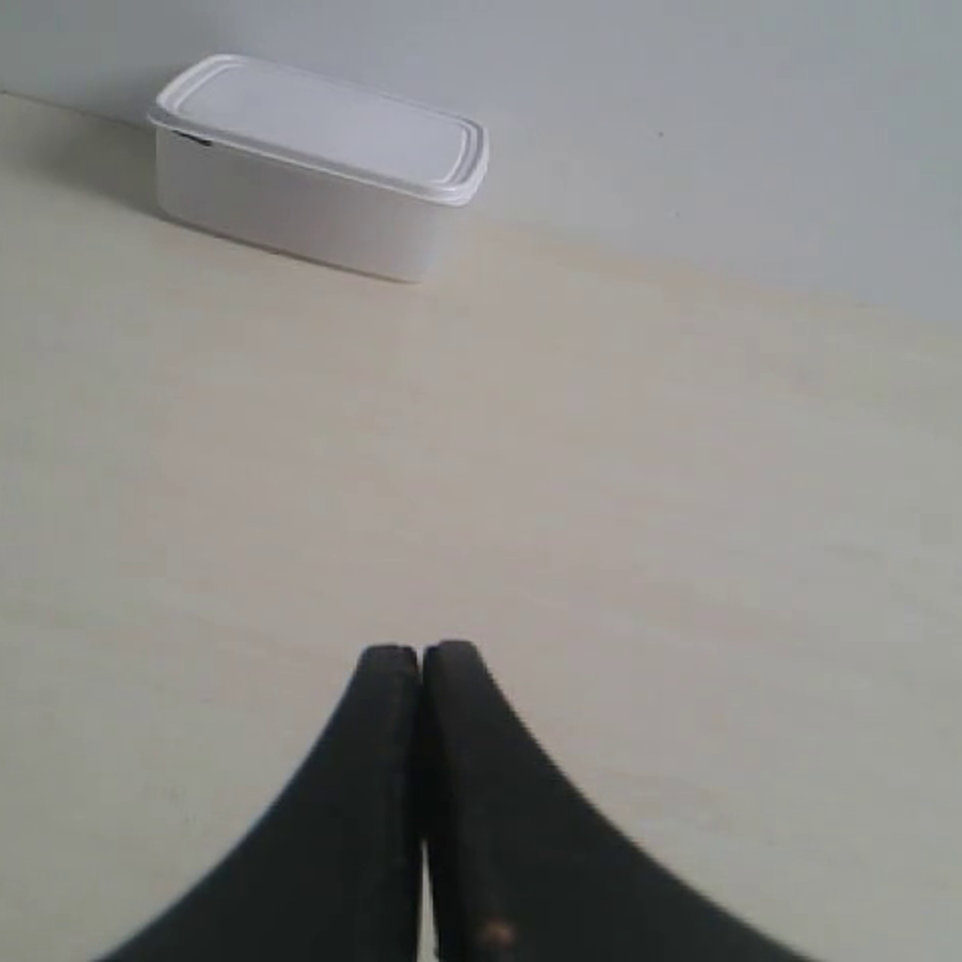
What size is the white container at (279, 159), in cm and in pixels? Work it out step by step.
Real span ≈ 17.5 cm
Opposite edges: (150, 120), (462, 210)
Span in pixels = √((462 - 150)² + (210 - 120)²) = 325 px
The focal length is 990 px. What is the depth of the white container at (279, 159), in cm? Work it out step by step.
Depth = focal length × real span / span in pixels = 990 × 17.5 / 325 = 53.3 cm
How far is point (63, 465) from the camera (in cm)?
39.5
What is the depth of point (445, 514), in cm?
42.0
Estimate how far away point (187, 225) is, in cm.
57.2
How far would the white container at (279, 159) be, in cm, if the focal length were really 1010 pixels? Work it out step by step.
Depth = focal length × real span / span in pixels = 1010 × 17.5 / 325 = 54.4 cm
